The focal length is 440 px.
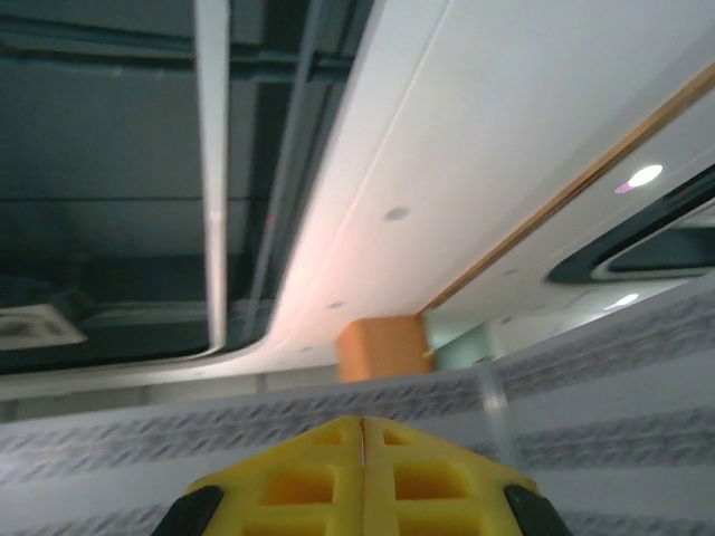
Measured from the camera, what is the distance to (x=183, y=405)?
0.754m

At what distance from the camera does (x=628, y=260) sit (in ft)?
14.329

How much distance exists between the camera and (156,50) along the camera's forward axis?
156.3 centimetres

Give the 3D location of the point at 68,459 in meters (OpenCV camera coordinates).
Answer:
(-0.453, 0.293, 0.681)

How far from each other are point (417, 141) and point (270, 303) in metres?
2.386

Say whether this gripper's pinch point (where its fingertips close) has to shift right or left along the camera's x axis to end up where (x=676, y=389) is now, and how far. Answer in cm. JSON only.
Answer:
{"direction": "right", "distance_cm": 43.3}

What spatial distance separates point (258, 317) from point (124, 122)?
7.089ft

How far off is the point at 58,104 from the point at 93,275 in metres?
1.720

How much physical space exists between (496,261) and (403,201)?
1.358m

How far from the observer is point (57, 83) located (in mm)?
2281

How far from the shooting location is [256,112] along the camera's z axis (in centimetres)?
280.1

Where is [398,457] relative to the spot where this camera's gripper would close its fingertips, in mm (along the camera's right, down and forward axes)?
(6, -5, -21)

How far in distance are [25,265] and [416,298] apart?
319.6cm

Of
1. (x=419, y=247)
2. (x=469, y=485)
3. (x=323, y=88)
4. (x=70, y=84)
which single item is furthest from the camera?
(x=419, y=247)

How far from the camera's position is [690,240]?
4.475m

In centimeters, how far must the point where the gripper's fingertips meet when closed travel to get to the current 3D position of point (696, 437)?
67.3

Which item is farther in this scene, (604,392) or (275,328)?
(275,328)

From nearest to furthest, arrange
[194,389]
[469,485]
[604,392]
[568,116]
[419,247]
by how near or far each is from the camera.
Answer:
[469,485]
[604,392]
[568,116]
[419,247]
[194,389]

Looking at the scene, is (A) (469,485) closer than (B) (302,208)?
Yes

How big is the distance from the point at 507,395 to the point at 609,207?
101.34 inches

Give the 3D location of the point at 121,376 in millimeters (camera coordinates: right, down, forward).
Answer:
(-2243, 988, 4136)

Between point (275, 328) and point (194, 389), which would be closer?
point (275, 328)

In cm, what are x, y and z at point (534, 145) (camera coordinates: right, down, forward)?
(86.1, -61.9, 213.1)

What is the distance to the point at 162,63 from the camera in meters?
1.589

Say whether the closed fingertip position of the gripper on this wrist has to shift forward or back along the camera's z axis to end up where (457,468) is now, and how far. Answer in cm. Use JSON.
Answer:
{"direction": "back", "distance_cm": 2.4}

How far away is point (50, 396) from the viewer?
4.286 m

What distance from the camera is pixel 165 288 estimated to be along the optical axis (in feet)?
12.606
